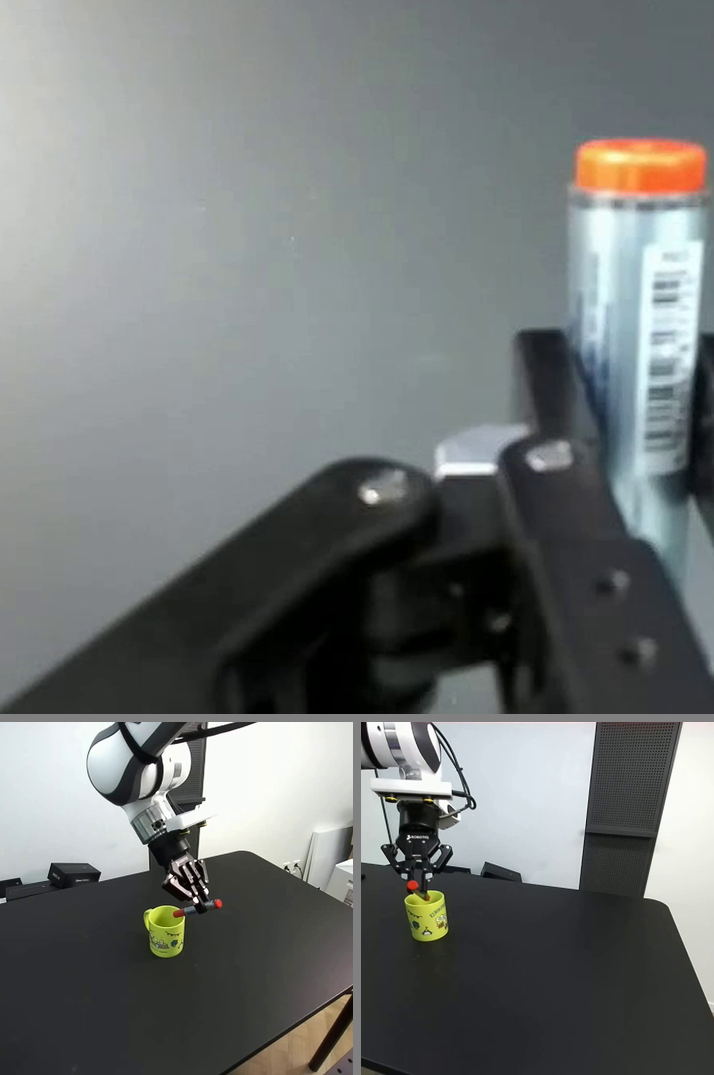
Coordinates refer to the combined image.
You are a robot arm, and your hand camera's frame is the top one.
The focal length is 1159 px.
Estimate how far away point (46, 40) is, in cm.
36.2
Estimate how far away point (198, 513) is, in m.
0.312
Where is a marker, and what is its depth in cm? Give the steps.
Position in the image: (642, 313)
Edge pixels: (575, 353), (695, 362)
Size in the image = sqrt((695 - 575)^2 + (362 - 353)^2) = 120 px
True size: about 1.6 cm
Depth = focal length * true size / size in the image = 1159 * 1.6 / 120 = 15.5 cm
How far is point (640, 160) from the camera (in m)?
0.153
